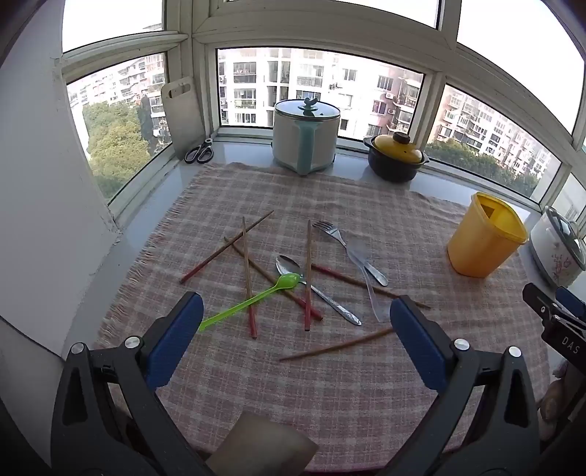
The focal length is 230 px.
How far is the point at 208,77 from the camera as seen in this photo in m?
0.541

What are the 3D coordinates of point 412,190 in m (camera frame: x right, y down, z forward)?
(0.324, -0.110, 0.550)

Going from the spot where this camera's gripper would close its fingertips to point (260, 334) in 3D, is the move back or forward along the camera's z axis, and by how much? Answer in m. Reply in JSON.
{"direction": "forward", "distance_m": 0.153}

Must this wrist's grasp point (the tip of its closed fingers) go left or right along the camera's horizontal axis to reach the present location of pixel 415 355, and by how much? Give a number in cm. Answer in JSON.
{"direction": "right", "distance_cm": 5.3}

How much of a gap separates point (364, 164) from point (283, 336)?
529 mm

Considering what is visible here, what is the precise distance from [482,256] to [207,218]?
541 millimetres

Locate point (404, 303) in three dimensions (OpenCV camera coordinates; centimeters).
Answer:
(5.3, 3.5, 9.5)

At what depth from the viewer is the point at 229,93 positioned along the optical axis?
61.9 centimetres

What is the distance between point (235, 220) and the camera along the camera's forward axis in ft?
1.405

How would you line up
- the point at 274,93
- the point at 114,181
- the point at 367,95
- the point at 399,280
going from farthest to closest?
the point at 274,93 > the point at 367,95 > the point at 114,181 > the point at 399,280

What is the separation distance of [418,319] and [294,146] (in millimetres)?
483

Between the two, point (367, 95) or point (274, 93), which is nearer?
point (367, 95)

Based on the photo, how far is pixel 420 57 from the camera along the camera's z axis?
39.3 centimetres

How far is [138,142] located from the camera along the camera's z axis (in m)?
0.457

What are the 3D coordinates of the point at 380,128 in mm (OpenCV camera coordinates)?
(280, -332, 641)

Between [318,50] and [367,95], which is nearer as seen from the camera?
[318,50]

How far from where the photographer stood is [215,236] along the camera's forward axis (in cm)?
39.7

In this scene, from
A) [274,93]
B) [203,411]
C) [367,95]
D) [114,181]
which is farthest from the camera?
[274,93]

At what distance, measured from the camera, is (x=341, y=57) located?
0.494m

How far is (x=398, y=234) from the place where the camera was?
43.0 cm

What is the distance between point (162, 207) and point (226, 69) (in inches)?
18.76

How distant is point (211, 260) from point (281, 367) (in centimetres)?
20.6

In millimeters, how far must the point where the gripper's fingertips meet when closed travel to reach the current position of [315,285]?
221

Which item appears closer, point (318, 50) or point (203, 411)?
point (203, 411)

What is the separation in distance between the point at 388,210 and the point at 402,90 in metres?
0.398

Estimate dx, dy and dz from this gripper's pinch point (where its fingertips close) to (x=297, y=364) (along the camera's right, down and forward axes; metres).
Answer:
(0.005, 0.139, 0.126)

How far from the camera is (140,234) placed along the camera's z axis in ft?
1.274
